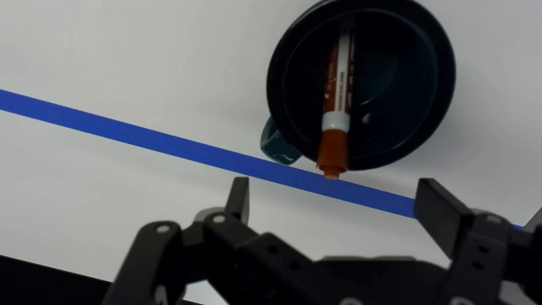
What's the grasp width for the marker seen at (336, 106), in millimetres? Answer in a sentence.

A gripper closing on the marker seen at (336, 106) needs an opening of about 17 mm.

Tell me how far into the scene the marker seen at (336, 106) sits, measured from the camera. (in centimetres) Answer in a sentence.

In this image, the depth of the marker seen at (336, 106) is roughly 19.2 cm.

